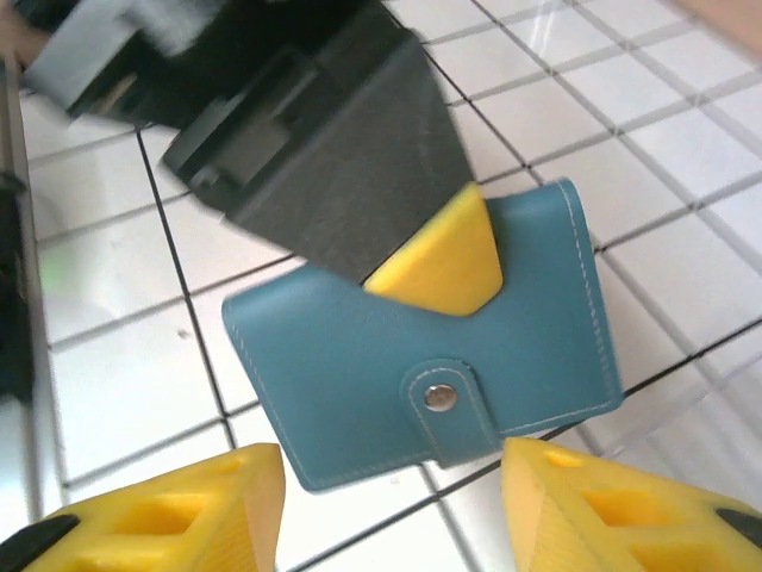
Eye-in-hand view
Relative to the gripper, the snap button is on the right.
Along the gripper's pointing direction, the snap button lies ahead of the fingertips by four centimetres.
